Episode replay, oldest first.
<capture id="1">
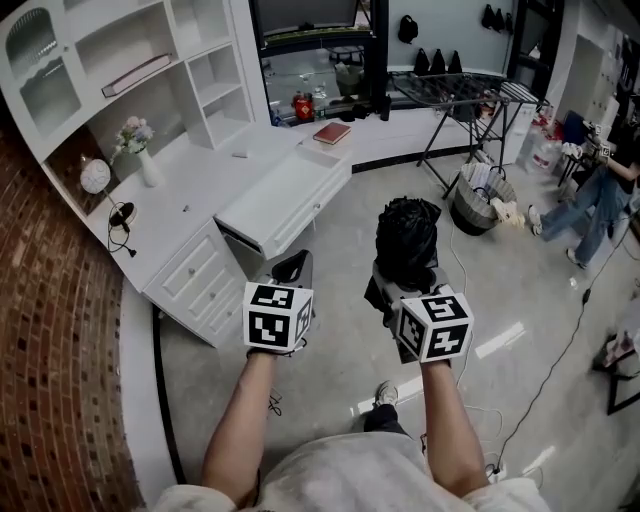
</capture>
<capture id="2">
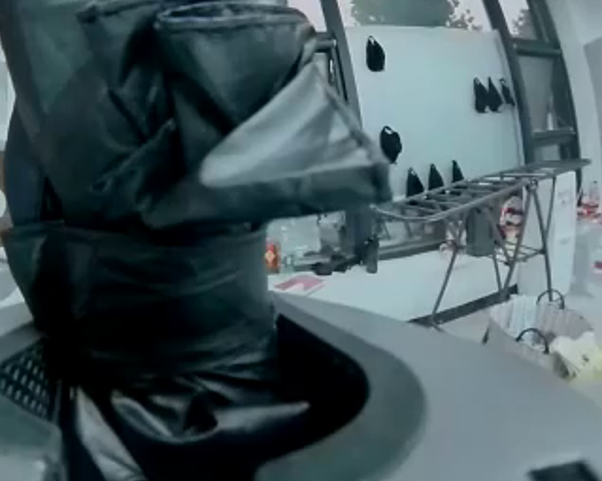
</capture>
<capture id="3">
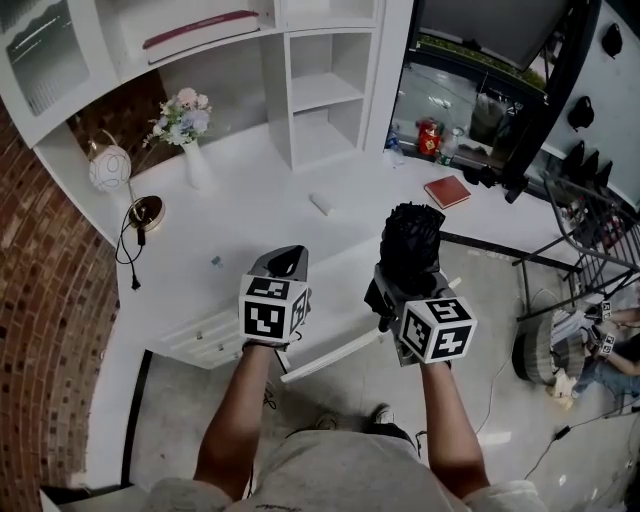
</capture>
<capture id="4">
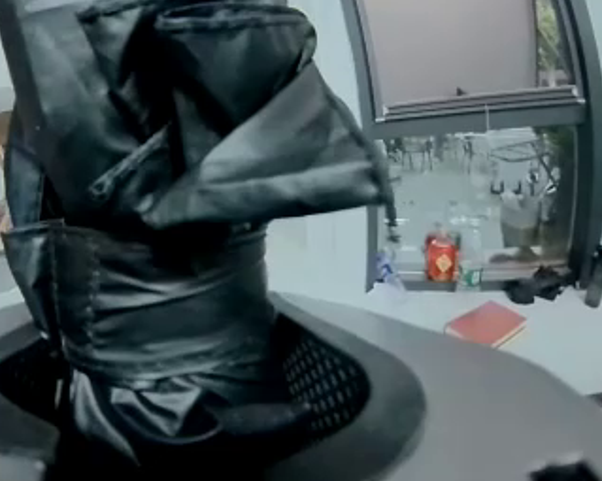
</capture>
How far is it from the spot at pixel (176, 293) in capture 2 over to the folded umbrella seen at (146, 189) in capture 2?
28 mm
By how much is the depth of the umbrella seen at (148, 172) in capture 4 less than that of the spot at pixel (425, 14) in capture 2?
1846 mm
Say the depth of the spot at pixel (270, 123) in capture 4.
62 mm
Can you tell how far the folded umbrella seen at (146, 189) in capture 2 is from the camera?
57 mm
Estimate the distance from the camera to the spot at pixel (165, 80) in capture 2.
52 mm
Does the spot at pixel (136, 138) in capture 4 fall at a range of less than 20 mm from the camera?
nope
